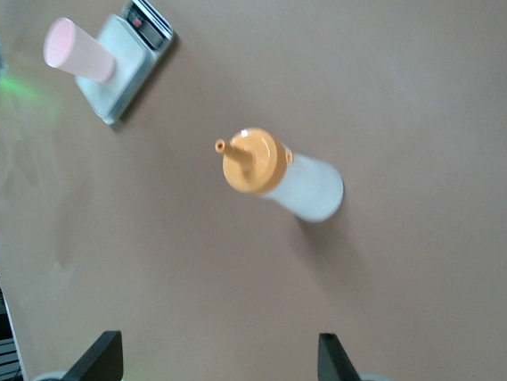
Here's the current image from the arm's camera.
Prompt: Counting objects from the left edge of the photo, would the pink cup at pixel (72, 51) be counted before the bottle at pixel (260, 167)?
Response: yes

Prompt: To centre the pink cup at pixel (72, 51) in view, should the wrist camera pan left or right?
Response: left

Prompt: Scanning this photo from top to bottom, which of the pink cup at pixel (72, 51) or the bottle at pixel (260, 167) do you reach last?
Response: the bottle

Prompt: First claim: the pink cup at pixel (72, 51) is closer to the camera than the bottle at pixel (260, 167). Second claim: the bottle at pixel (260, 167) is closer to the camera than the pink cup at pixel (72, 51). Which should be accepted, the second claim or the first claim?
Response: the second claim

